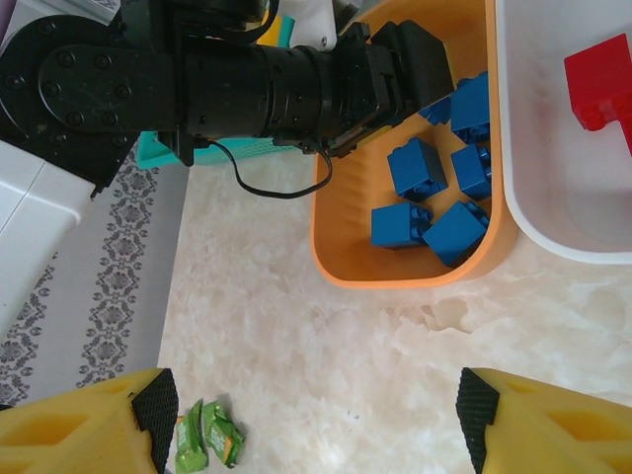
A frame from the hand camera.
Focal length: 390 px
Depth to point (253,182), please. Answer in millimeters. 548 mm, roughly.
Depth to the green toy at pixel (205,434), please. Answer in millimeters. 491 mm, roughly.
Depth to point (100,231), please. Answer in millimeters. 655 mm, roughly.
